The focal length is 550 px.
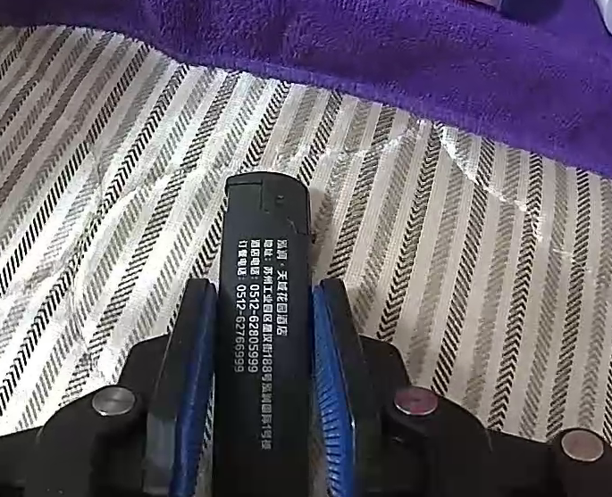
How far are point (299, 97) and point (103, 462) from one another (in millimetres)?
117

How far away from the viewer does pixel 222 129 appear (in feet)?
0.493

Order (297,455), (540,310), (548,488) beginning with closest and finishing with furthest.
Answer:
(548,488), (297,455), (540,310)

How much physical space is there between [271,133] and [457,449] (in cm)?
10.3

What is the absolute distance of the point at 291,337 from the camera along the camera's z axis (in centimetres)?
11.6

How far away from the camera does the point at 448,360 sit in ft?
0.413

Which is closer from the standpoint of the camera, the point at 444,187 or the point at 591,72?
the point at 591,72

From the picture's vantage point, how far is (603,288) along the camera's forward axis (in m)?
0.134

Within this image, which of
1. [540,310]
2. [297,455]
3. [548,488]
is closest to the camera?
[548,488]

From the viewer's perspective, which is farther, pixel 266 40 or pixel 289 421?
pixel 266 40

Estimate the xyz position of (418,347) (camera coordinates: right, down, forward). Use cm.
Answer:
(2.7, 2.4, 12.7)

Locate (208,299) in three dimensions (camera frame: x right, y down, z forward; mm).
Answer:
(-20, 11, 112)

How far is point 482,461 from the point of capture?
0.233ft

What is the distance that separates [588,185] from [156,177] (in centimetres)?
12.4

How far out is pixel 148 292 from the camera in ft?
0.423

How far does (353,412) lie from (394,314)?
0.051 m

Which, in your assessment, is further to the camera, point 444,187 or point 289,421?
point 444,187

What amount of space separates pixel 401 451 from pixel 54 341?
86 millimetres

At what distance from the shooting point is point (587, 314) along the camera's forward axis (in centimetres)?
13.1

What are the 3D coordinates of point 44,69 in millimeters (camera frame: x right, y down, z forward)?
(-85, -57, 157)

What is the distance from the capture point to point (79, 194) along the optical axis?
0.456 feet

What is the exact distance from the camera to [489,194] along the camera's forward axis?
145 millimetres

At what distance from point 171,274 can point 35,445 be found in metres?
0.062
